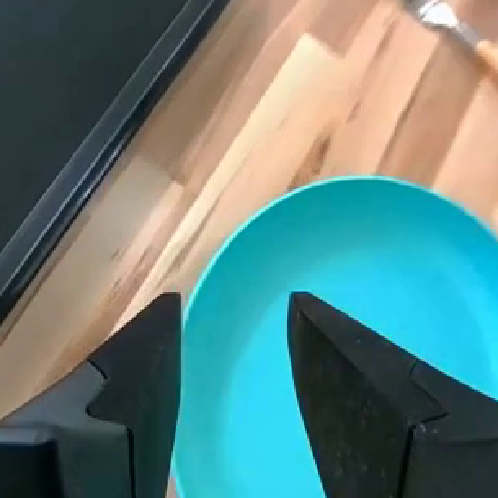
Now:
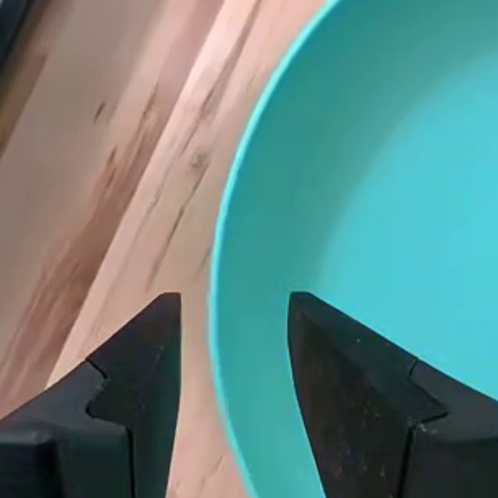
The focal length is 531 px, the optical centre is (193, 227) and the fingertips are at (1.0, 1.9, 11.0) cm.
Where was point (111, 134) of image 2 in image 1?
[118, 271]
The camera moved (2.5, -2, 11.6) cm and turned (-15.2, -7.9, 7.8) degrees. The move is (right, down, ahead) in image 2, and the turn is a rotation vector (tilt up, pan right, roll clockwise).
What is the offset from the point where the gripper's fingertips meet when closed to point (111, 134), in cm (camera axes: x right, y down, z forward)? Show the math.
Same point in image 1: (118, 271)
Lens distortion: small
Without the rotation = (118, 271) rotated by (15.2, 7.9, -7.8) degrees = (188, 134)
Shift in x = 188 - 111 = 77 px
Pixels from centre = 188 - 193 = -5 px
Depth = (focal length · move right - pixels from centre · move ahead) / shift = (531 · 2.5 - (-5) · 11.6) / 77 = (1327.5 - (-58)) / 77 = 1385.5 / 77 = 18.0 cm
Right of the camera = (x - centre x) · depth / focal length = (111 - 193) · 18.0 / 531 = -2.8 cm
Down from the camera = (y - centre y) · depth / focal length = (134 - 227) · 18.0 / 531 = -3.2 cm
From the fingertips = (right, down, depth) - fingertips = (-2.8, -3.2, 18.0) - (1.0, 1.9, 11.0) = (-3.8, -5.1, 7.0) cm
Is that point where the fingertips would close? no
